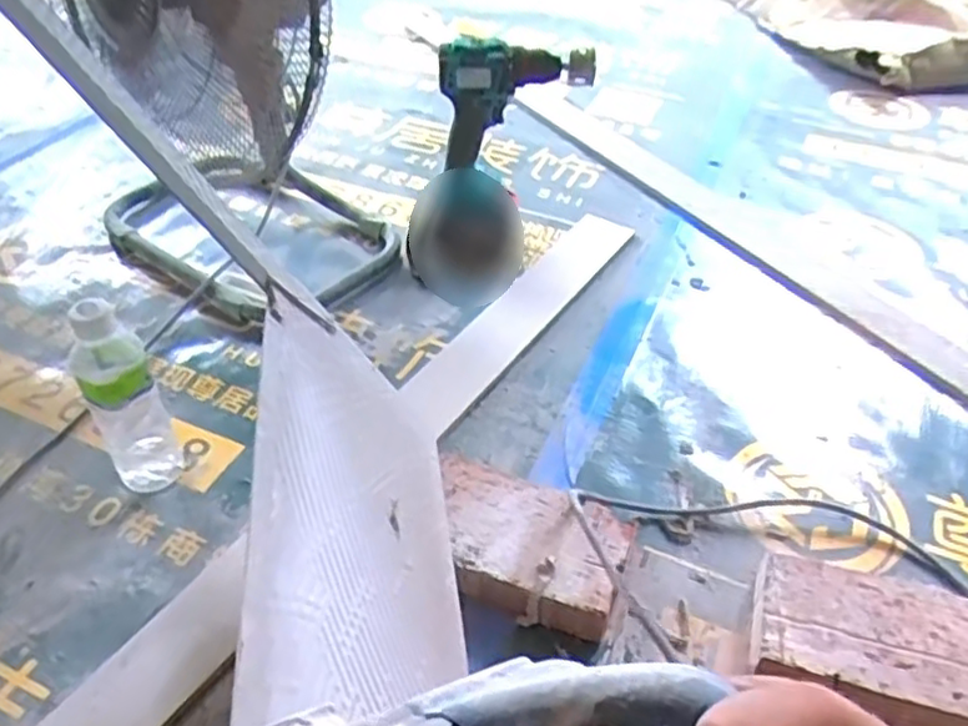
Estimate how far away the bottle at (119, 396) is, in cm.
67.8
